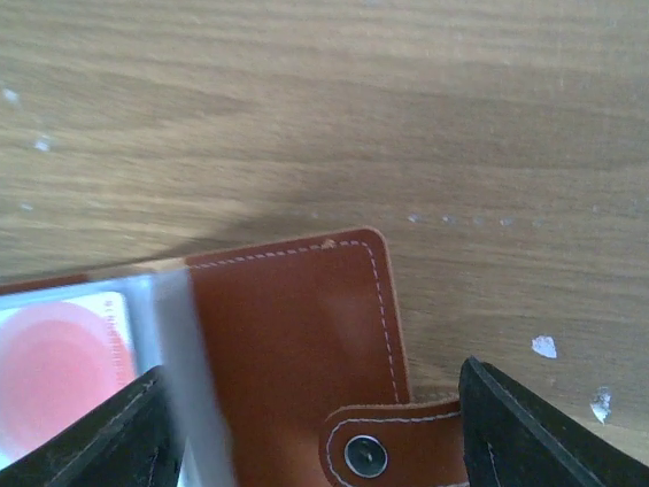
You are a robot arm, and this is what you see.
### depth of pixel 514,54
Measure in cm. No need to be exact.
13 cm.

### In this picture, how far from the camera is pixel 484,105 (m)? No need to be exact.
0.13 m.

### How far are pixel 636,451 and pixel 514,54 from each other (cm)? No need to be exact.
12 cm.

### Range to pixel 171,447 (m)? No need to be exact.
0.09 m.

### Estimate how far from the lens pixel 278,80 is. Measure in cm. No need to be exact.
14 cm.

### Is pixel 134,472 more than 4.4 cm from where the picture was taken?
Yes.

